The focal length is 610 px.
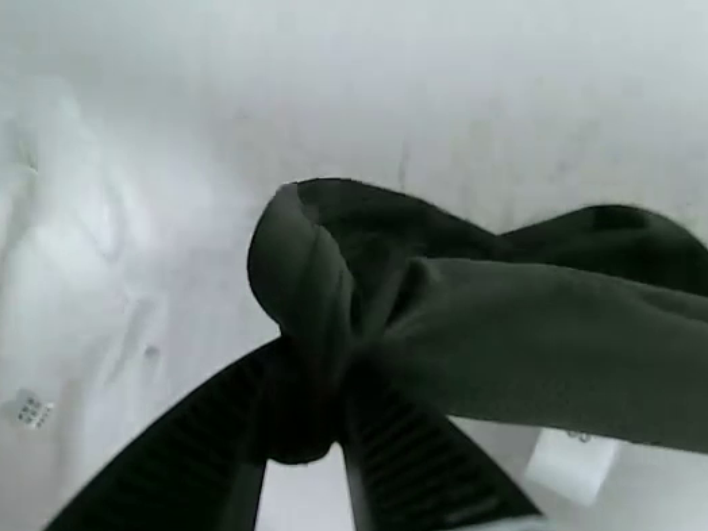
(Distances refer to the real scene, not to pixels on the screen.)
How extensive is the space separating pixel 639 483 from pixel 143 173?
10.15 inches

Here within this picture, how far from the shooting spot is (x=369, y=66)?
0.254 metres

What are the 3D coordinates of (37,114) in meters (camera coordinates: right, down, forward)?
(-0.129, -0.062, 0.246)

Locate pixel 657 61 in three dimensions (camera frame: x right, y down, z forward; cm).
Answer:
(12.6, -8.5, 26.2)

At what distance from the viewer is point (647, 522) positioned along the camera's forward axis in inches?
11.36

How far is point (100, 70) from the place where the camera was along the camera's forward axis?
9.69 inches

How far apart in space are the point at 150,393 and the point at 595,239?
195mm

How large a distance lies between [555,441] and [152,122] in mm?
220

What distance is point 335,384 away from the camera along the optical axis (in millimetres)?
124

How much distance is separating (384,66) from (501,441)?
16.9cm

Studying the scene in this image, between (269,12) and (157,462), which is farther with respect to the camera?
(269,12)

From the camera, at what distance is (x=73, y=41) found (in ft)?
0.798

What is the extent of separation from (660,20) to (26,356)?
300 millimetres

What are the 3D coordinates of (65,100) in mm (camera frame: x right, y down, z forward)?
(-118, -67, 246)

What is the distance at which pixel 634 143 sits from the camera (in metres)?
0.265

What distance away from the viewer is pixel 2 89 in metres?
0.243

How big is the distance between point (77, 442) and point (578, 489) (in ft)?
0.730

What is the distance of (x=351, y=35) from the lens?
252 mm

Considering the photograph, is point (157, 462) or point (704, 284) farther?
point (704, 284)

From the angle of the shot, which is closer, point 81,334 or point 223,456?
point 223,456

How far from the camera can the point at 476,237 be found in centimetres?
24.8
